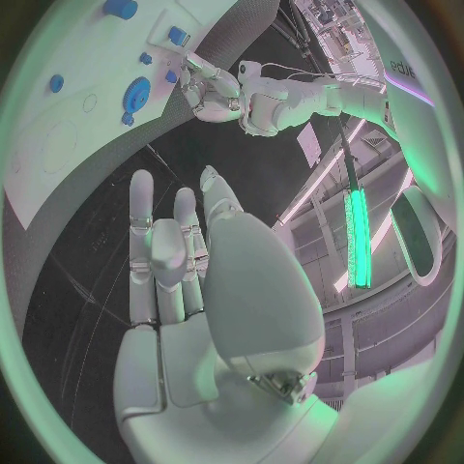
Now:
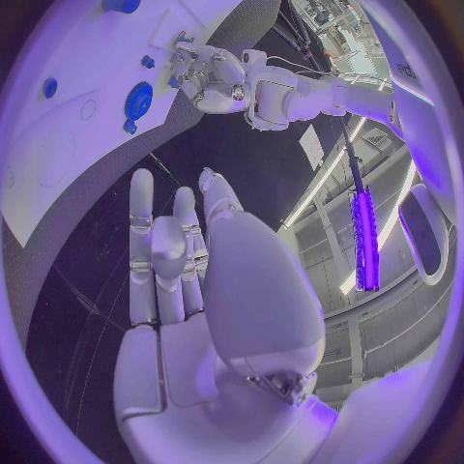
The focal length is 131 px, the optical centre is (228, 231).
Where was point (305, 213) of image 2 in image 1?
[302, 210]
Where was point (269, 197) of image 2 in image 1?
[265, 192]
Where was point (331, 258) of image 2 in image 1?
[326, 256]
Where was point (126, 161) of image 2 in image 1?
[123, 152]
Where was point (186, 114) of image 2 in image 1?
[182, 108]
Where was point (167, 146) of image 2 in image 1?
[165, 138]
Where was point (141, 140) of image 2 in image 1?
[138, 132]
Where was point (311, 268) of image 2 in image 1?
[307, 265]
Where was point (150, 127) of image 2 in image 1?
[147, 119]
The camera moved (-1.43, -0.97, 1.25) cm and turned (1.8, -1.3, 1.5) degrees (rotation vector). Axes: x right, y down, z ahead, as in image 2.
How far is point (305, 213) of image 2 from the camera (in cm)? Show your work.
Same point in image 1: (302, 210)
Lens distortion: too large to triangulate
Estimated depth ≈ 300.8 cm
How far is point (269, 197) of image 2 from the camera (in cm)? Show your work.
Same point in image 1: (265, 192)
Lens distortion: too large to triangulate
Estimated depth ≈ 120.6 cm
